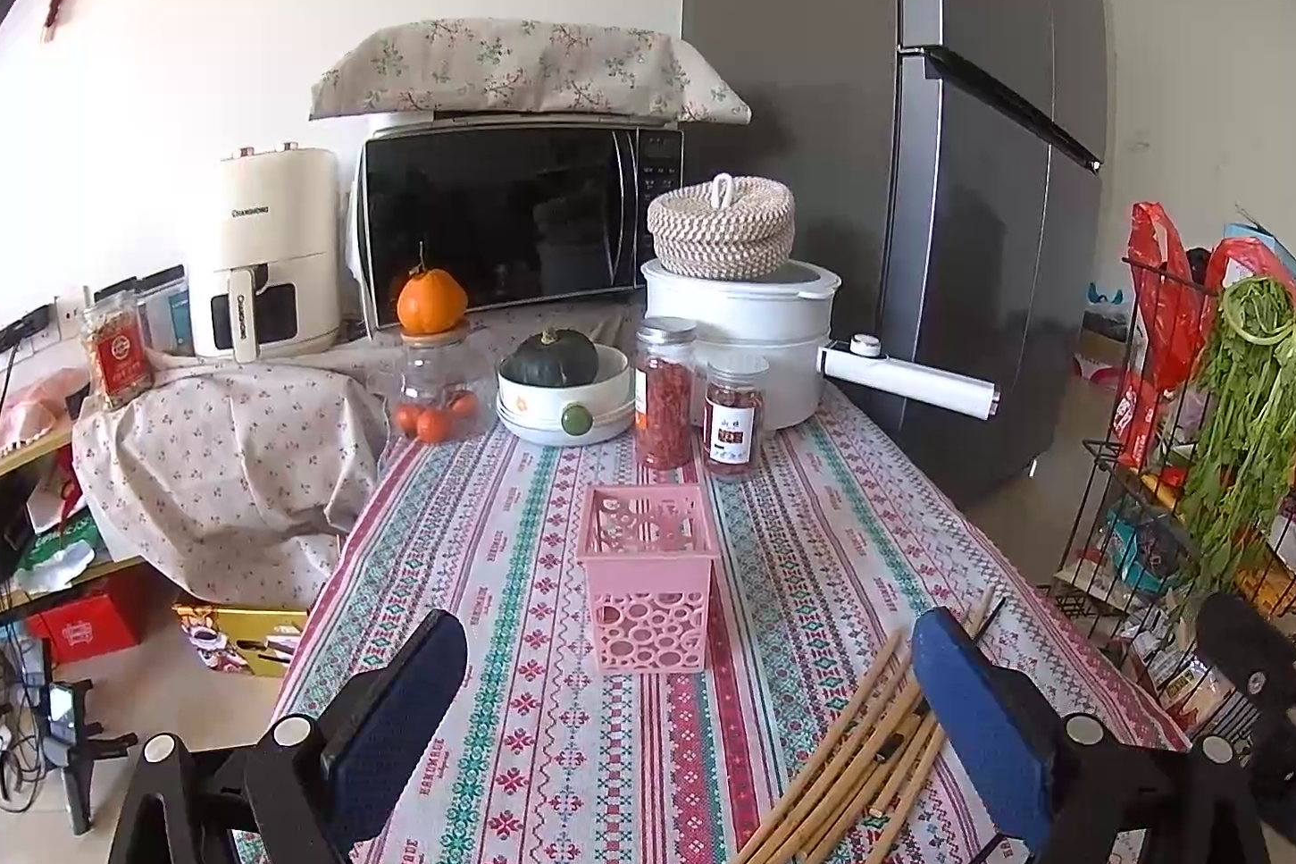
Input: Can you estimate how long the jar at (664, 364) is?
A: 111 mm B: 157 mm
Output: B
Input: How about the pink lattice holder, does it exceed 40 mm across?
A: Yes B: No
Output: A
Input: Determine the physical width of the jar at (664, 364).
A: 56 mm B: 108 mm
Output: A
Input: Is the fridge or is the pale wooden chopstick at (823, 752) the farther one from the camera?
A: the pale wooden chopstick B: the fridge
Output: B
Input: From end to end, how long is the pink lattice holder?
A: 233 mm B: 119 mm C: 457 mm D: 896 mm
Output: B
